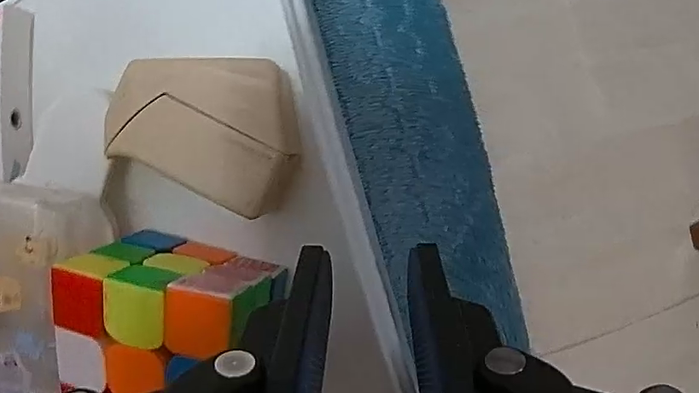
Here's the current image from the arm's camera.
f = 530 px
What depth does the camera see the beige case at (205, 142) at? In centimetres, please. about 14.9 cm
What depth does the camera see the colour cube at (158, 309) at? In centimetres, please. about 11.8 cm
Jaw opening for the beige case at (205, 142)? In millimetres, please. about 42 mm
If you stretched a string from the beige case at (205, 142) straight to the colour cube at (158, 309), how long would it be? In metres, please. about 0.052 m
